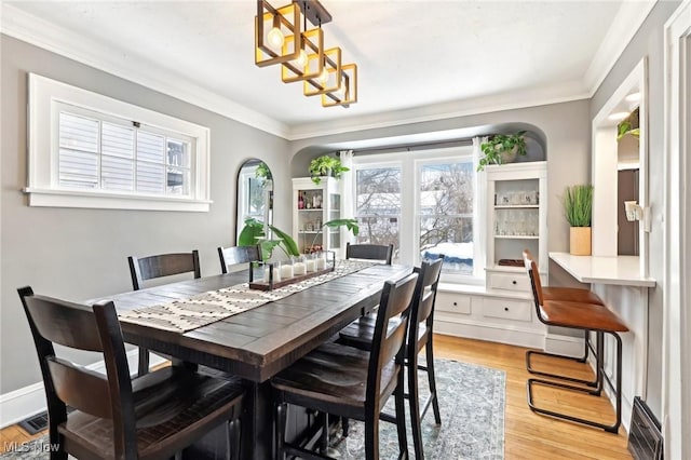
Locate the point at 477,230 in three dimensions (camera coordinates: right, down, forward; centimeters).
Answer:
(155, 1, 386)

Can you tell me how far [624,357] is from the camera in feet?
6.91

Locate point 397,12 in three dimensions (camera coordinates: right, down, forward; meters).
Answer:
(0.32, -1.32, 1.99)

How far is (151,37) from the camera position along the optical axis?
229 cm

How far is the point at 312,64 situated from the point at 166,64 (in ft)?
4.09

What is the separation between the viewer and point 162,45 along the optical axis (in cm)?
240

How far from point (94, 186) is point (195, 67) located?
123 centimetres

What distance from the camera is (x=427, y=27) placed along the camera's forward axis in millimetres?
2156

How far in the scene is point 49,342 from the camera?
1.07 m

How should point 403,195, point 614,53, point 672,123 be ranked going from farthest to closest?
point 403,195 > point 614,53 > point 672,123

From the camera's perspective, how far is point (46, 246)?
218cm

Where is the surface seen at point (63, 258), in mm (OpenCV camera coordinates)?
(-1942, 197, 2264)

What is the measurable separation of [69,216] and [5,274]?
1.60 feet

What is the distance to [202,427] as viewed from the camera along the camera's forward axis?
1.10m

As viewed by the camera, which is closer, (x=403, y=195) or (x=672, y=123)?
(x=672, y=123)

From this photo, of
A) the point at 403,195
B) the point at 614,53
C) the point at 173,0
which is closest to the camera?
the point at 173,0

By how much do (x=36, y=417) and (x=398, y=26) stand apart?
341cm

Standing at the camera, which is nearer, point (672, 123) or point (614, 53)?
point (672, 123)

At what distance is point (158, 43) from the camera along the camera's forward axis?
2371 mm

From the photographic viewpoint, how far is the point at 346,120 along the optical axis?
13.3 ft

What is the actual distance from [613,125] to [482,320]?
210cm

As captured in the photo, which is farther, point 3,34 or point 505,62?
point 505,62

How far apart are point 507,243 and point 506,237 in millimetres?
248
